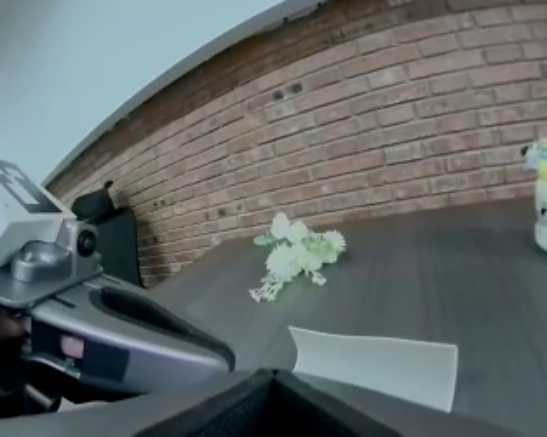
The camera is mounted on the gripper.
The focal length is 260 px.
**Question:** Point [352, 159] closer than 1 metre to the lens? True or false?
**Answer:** True

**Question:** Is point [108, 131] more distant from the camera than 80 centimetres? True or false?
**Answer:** True

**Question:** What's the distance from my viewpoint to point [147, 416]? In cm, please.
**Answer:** The camera is 5.7 centimetres from point [147, 416].

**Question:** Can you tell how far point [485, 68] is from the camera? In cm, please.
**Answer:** 58.7 centimetres, roughly.

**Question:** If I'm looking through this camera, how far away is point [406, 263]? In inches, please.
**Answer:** Somewhere near 16.3 inches.

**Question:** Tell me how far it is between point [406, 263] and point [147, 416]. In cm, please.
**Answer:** Roughly 44.4 centimetres.

